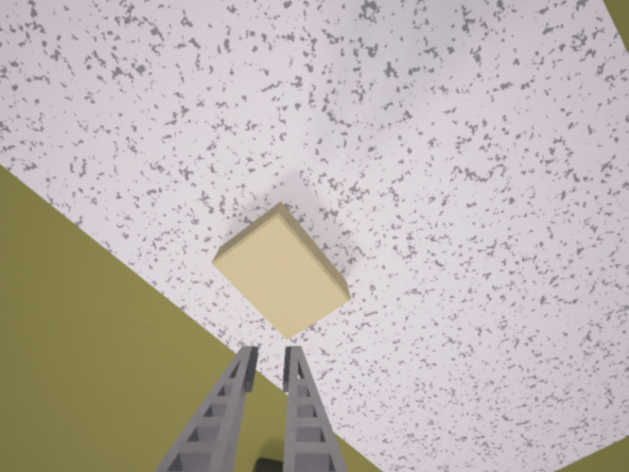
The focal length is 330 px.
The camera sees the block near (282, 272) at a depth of 18.3 cm.
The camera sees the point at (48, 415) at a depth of 25.5 cm.
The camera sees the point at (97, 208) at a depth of 19.1 cm.
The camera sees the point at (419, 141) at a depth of 18.2 cm.
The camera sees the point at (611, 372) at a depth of 24.9 cm.
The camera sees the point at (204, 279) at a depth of 21.1 cm.
